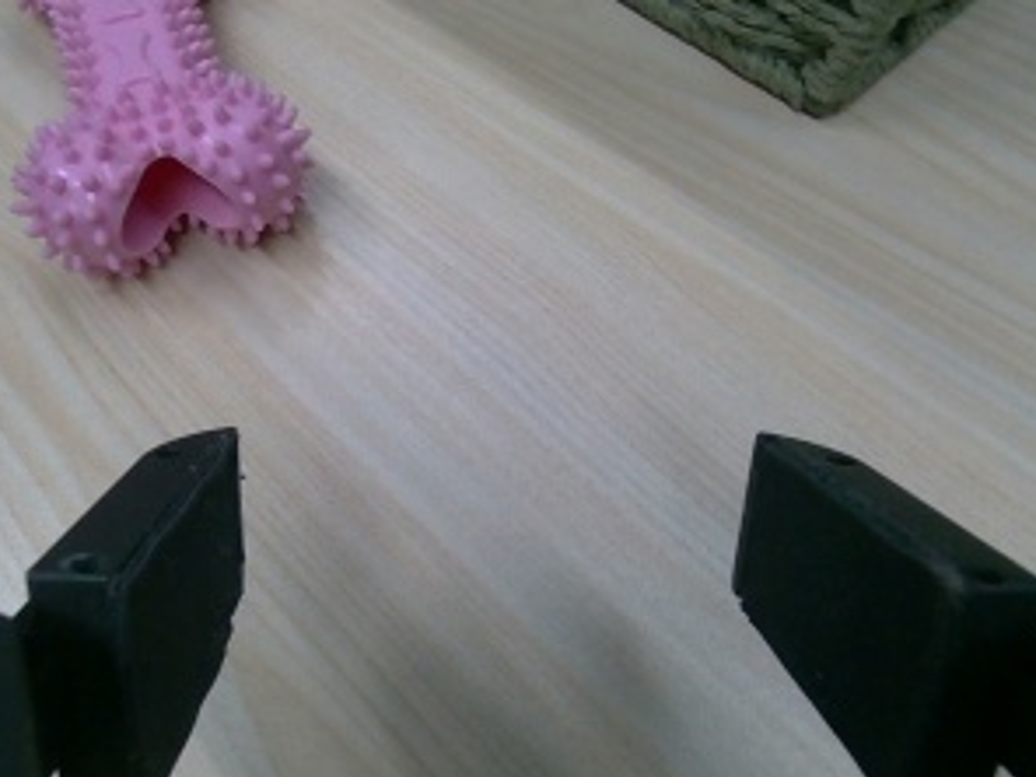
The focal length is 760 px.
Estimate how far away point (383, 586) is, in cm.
13.4
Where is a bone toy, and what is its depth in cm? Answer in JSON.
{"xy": [155, 148], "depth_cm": 14.5}
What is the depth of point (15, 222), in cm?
17.3
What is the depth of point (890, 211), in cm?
16.4
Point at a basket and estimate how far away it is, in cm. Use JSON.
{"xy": [810, 36], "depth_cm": 16.6}
